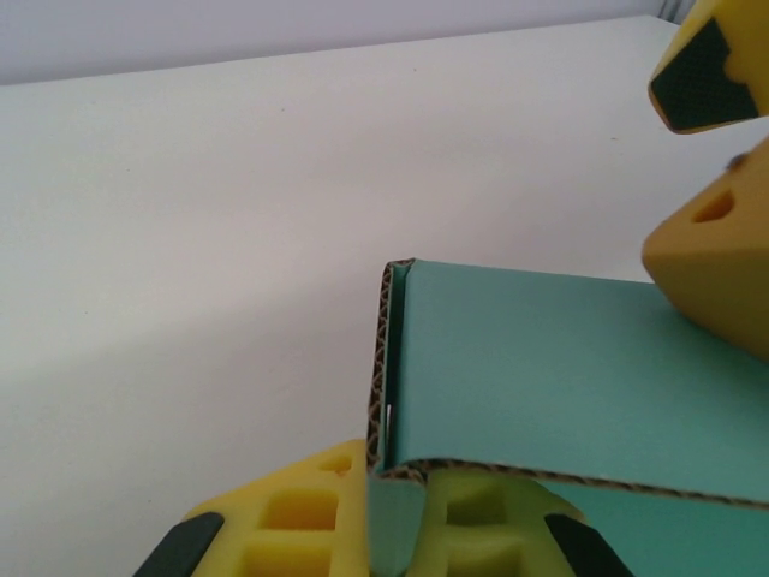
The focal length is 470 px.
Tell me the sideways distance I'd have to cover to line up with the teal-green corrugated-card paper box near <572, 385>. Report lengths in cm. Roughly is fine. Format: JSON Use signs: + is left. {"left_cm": -3}
